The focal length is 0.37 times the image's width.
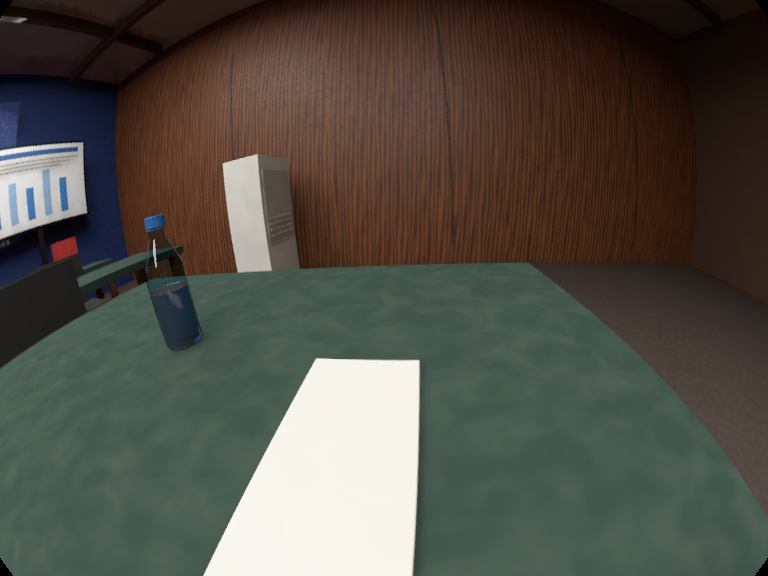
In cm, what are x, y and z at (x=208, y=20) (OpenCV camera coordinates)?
(-277.8, -423.4, 238.6)

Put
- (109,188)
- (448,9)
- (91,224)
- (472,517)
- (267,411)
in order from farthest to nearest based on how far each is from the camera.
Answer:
(109,188)
(91,224)
(448,9)
(267,411)
(472,517)

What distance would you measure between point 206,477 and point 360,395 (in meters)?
0.160

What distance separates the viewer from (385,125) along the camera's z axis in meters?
3.014

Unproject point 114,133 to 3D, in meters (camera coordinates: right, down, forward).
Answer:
(-5.405, -3.099, 3.190)

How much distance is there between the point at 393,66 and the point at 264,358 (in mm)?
3695

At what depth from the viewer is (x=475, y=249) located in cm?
341.8

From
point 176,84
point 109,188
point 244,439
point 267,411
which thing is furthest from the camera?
point 109,188

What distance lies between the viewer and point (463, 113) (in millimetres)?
2855

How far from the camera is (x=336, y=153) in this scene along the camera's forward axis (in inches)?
125.54

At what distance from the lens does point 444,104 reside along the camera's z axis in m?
2.843

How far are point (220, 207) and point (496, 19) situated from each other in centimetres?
468.8

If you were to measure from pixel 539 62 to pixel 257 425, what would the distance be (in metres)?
4.318

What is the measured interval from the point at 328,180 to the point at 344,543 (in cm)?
359.3

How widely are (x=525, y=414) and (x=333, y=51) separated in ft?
13.379

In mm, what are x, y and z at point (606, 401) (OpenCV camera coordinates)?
(216, 110, 200)

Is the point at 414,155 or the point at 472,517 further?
the point at 414,155

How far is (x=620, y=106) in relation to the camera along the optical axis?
240.5 centimetres

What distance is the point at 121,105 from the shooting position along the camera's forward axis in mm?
3000

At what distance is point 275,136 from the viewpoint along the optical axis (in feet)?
10.380

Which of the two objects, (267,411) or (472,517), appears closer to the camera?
(472,517)

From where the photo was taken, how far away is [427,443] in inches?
7.83
